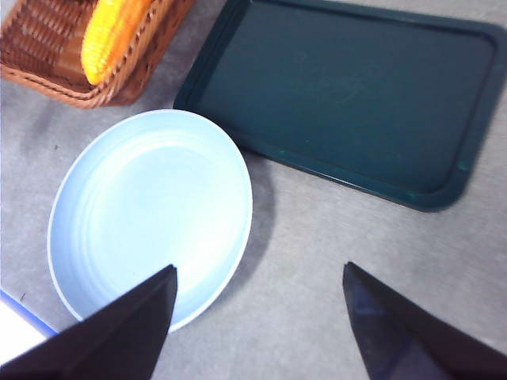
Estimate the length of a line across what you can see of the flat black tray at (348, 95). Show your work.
Physical size ≈ 27.1 cm
Opposite edges: (210, 33), (488, 128)
Size in the image = √((488 − 210)² + (128 − 33)²) = 294 px
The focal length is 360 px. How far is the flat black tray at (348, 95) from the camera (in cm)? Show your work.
Distance = focal length × physical size / size in the image = 360 × 27.1 / 294 = 33.2 cm
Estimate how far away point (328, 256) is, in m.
0.273
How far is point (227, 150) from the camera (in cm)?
30.9
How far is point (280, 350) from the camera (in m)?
0.263
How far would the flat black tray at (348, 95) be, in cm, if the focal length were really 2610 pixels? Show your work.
Distance = focal length × physical size / size in the image = 2610 × 27.1 / 294 = 240.6 cm
